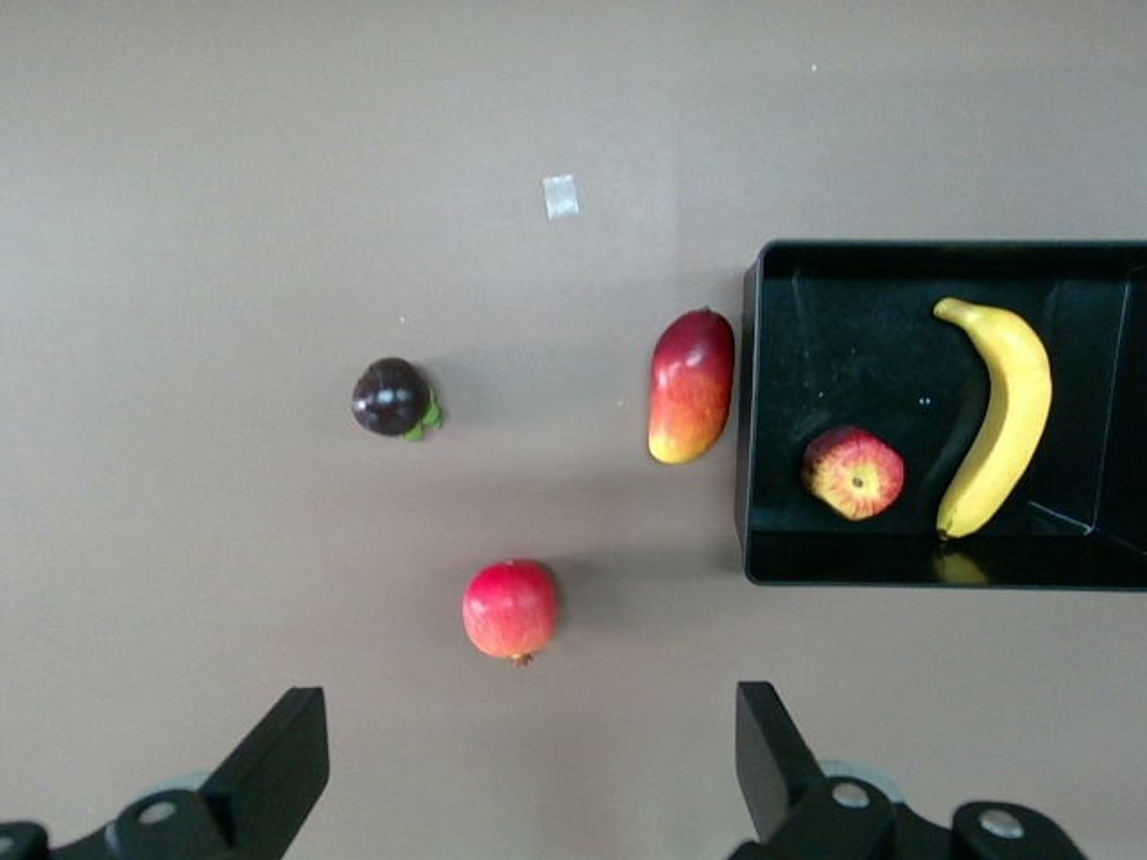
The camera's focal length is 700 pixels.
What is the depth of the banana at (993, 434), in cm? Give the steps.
True size ≈ 16.4 cm
Edge pixels: (992, 306), (994, 514)
Apparent size = √((994 - 992)² + (514 - 306)²) = 208 px
Distance from the camera = focal length · true size / apparent size = 700 · 16.4 / 208 = 55.2 cm
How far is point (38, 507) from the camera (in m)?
0.621
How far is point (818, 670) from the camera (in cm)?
61.4
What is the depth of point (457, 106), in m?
0.542
